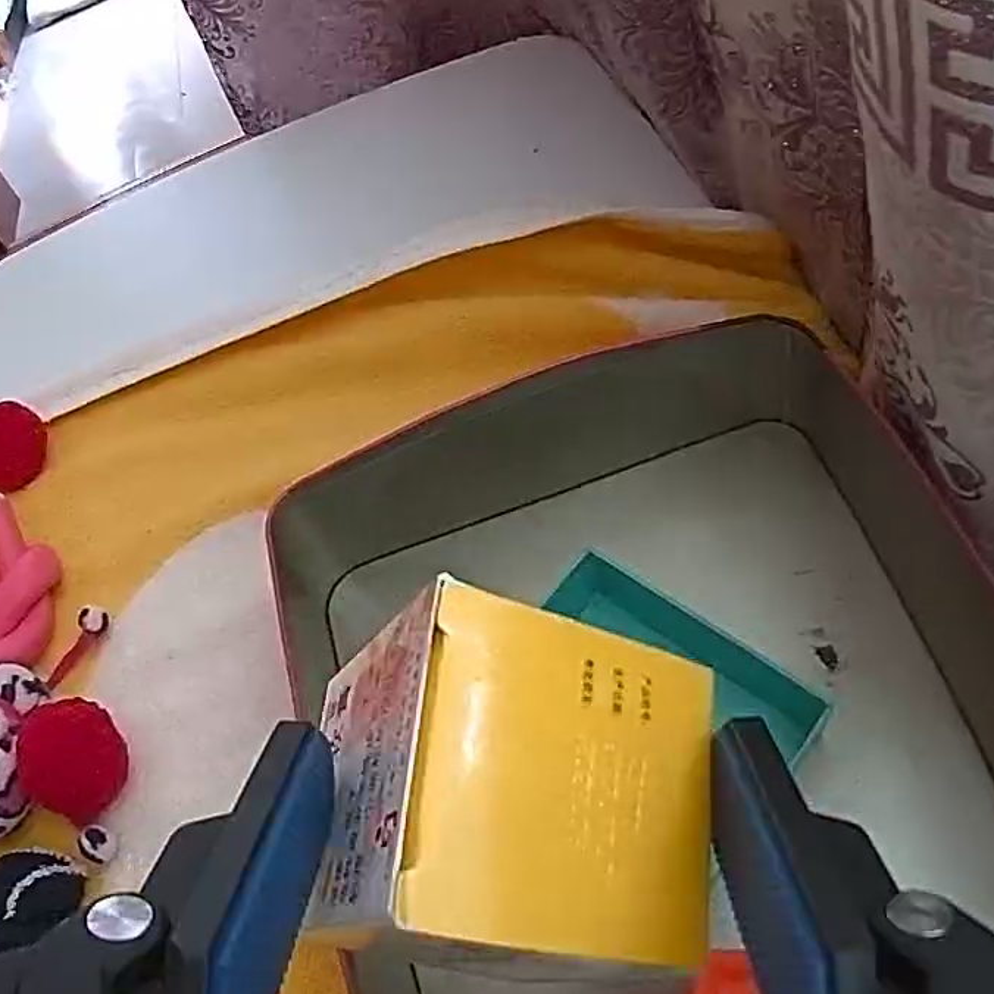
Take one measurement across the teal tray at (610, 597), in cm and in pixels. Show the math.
Physical span ≈ 8.6 cm
Opposite edges: (564, 579), (813, 739)
Span in pixels = √((813 - 564)² + (739 - 579)²) = 296 px
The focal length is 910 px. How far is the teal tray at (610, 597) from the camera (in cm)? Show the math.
Depth = focal length · physical span / span in pixels = 910 · 8.6 / 296 = 26.4 cm
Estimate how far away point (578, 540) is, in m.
0.30
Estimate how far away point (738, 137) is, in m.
0.32
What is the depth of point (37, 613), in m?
0.32
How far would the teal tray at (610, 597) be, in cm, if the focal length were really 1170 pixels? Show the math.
Depth = focal length · physical span / span in pixels = 1170 · 8.6 / 296 = 34.0 cm
